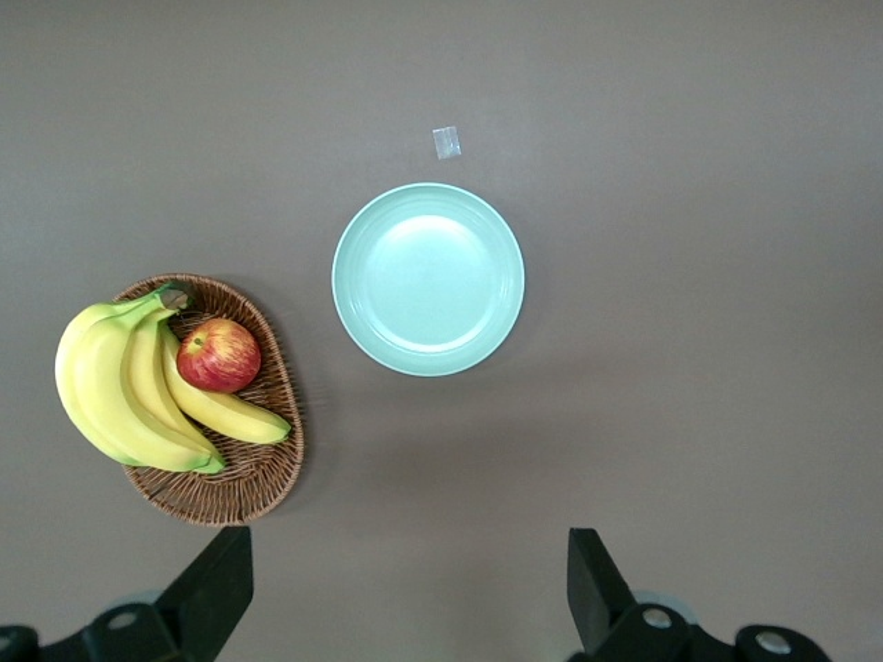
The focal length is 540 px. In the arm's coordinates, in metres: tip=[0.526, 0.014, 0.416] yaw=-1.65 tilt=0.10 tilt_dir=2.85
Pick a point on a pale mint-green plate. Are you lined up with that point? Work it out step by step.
Pale mint-green plate: at (428, 275)
Spot straight below the gripper: (443, 324)
Error right in the image ≈ -0.015 m
Error up in the image ≈ 0.053 m
Image right, in the arm's axes = (cos(yaw), sin(yaw)) = (cos(-1.65), sin(-1.65)) = (-0.079, -0.997)
Image up, in the arm's axes = (-sin(yaw), cos(yaw)) = (0.997, -0.079)
Move = error right · image right + error up · image up = -0.015 · (-0.079, -0.997) + 0.053 · (0.997, -0.079) = (0.054, 0.011) m
Target = tip + move = (0.526, 0.014) + (0.054, 0.011) = (0.580, 0.025) m
Length of the move = √(0.054² + 0.011²) = 0.055 m
Lined up (within 0.02 m)? 0.055 ≥ 0.02, so no
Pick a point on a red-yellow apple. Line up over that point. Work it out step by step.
Red-yellow apple: at (218, 355)
Spot straight below the gripper: (443, 324)
Error right in the image ≈ -0.218 m
Error up in the image ≈ -0.015 m
Image right, in the arm's axes = (cos(yaw), sin(yaw)) = (cos(-1.65), sin(-1.65)) = (-0.079, -0.997)
Image up, in the arm's axes = (-sin(yaw), cos(yaw)) = (0.997, -0.079)
Move = error right · image right + error up · image up = -0.218 · (-0.079, -0.997) + (-0.015) · (0.997, -0.079) = (0.002, 0.219) m
Target = tip + move = (0.526, 0.014) + (0.002, 0.219) = (0.528, 0.233) m
Length of the move = √(0.002² + 0.219²) = 0.219 m
Lined up before moving (within 0.02 m)? 0.219 ≥ 0.02, so no
